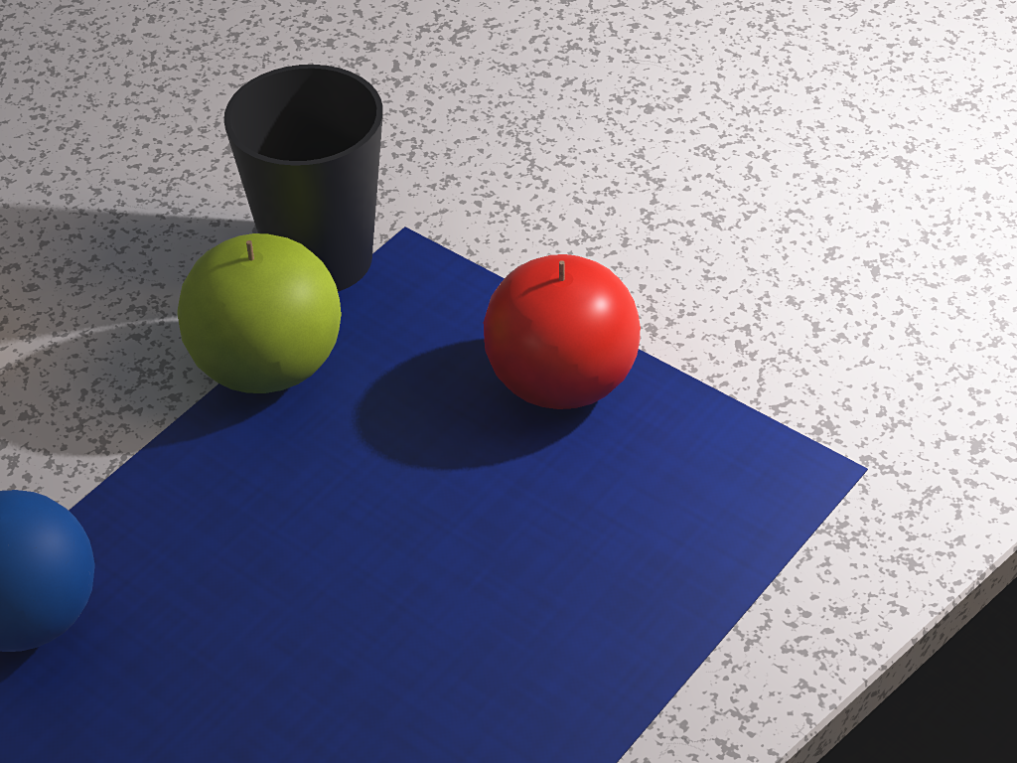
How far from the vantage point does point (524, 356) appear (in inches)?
35.53

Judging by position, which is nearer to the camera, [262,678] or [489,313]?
[262,678]

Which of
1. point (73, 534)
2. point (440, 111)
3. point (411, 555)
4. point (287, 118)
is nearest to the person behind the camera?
point (73, 534)

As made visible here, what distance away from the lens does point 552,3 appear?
1.163m

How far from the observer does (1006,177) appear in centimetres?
105.3

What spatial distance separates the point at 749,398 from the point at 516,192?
0.183 m

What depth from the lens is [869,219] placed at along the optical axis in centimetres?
103.2

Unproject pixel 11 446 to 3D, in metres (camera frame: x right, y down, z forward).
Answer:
(-0.229, 0.030, 0.935)

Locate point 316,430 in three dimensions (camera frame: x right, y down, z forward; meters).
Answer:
(-0.089, 0.023, 0.937)

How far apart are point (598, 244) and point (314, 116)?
0.156 meters

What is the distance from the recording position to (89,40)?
114.6cm

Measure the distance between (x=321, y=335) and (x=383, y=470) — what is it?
0.068 meters

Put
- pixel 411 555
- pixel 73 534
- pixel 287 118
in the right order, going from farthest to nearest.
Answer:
1. pixel 287 118
2. pixel 411 555
3. pixel 73 534

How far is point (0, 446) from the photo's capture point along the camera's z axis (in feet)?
3.068

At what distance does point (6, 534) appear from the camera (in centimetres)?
81.2

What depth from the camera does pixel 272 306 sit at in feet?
2.972

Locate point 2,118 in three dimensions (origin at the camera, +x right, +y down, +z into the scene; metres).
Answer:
(-0.274, -0.142, 1.099)

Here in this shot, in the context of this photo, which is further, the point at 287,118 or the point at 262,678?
the point at 287,118

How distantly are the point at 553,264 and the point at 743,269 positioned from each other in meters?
0.133

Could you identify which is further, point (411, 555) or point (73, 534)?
point (411, 555)

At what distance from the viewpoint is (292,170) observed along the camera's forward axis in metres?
0.927

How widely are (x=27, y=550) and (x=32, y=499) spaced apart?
2.8 cm

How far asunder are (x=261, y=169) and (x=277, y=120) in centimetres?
6.1
